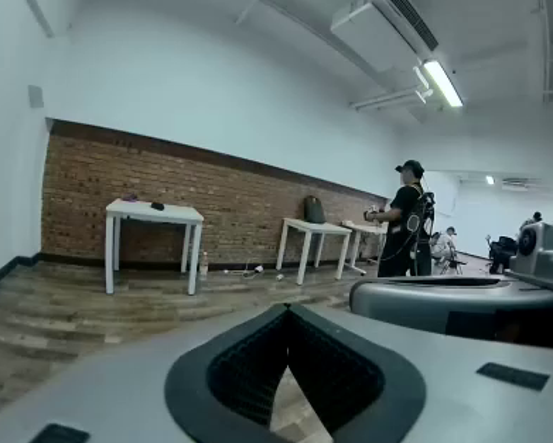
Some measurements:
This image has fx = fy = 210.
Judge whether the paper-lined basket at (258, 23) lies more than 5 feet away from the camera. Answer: I can't spot any paper-lined basket.
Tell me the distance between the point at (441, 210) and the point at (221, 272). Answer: approx 19.1 feet
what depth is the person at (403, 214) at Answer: About 6.1 feet.
